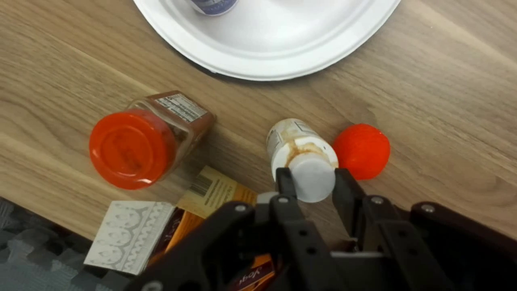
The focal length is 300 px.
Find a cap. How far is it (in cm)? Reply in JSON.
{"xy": [131, 138], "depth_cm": 15.5}
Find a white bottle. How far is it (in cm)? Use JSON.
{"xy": [300, 152], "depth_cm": 17.5}
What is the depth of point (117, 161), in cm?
16.0
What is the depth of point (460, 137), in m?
0.25
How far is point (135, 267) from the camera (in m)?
0.21
